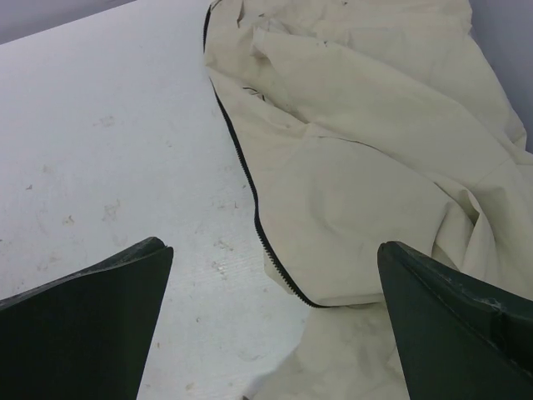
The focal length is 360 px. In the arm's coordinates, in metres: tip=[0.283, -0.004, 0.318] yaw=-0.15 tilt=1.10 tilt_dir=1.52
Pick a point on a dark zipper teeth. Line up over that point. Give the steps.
Dark zipper teeth: pixel (278, 266)
Going straight down, the gripper lands at: (317, 265)
Gap right in the image ≈ -0.038 m
Gap up in the image ≈ 0.000 m
Image right, in the arm's axes = (cos(yaw), sin(yaw)) = (cos(-0.15), sin(-0.15)) = (0.989, -0.149)
Image up, in the arm's axes = (-sin(yaw), cos(yaw)) = (0.149, 0.989)
Move = gap right × image right + gap up × image up = -0.038 × (0.989, -0.149) + 0.000 × (0.149, 0.989) = (-0.038, 0.006) m
Target = tip + move = (0.283, -0.004) + (-0.038, 0.006) = (0.245, 0.002) m
Length of the move = √((-0.038)² + 0.006²) = 0.038 m
Lined up to begin with (within 0.02 m)? 0.038 ≥ 0.02, so no
